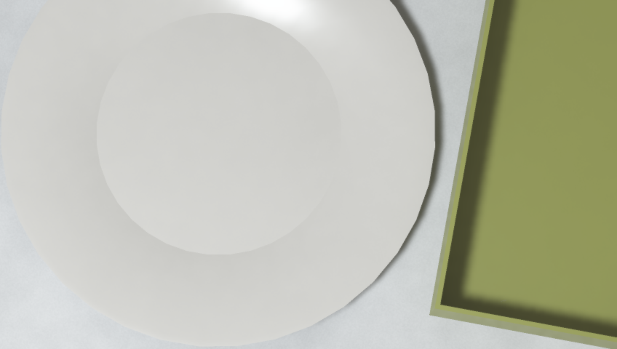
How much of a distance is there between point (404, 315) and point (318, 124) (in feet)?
0.320

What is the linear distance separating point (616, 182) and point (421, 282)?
0.102m

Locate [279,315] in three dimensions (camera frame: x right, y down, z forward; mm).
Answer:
(-13, 64, 989)

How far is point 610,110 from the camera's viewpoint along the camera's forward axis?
3.321 feet

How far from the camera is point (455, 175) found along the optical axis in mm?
995

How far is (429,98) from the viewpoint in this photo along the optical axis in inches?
39.42

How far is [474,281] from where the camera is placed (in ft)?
3.285

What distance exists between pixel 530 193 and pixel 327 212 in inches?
3.75

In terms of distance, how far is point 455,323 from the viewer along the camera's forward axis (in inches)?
39.44

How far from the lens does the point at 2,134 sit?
3.276 feet

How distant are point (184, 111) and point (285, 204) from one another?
0.064 m

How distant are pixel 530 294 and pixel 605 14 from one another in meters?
0.137

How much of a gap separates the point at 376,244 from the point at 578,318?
0.100 metres

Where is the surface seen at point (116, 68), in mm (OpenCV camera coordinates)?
(-90, -49, 1013)

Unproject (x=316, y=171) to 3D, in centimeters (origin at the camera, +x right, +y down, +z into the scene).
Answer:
(0.4, -0.1, 100.7)

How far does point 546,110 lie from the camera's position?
1.012 meters

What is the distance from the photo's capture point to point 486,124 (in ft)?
3.318

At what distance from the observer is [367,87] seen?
1.006 metres
